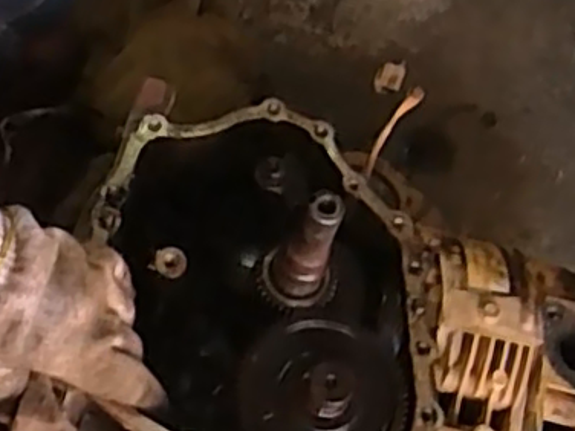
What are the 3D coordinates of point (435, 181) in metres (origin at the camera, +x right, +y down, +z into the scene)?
(0.127, -0.030, 0.750)

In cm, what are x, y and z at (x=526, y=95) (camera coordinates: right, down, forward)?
(21.8, -10.9, 79.2)

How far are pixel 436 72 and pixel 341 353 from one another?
15.37 inches

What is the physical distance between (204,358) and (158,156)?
140 millimetres

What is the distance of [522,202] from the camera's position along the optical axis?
74.0cm

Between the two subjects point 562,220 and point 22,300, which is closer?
point 22,300

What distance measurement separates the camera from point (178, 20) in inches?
29.04

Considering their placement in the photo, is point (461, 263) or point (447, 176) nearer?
point (461, 263)

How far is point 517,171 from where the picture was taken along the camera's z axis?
0.753 meters

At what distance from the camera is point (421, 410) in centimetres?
49.0

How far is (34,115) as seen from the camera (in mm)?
645

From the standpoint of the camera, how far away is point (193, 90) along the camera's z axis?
685 mm

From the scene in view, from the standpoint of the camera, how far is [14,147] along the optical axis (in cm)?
66.6

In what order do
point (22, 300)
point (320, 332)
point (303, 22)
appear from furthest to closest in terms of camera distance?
point (303, 22) → point (320, 332) → point (22, 300)

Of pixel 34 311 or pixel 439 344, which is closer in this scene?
pixel 34 311

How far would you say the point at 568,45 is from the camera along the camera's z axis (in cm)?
81.8

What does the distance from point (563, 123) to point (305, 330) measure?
1.287ft

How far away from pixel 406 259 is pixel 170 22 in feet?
1.066

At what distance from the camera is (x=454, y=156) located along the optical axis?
0.760m

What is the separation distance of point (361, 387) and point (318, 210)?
0.381 feet

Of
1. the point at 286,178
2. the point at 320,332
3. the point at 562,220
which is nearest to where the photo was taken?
the point at 320,332

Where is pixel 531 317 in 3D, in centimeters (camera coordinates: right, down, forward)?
(14.3, 6.0, 51.0)

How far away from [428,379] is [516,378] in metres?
0.051
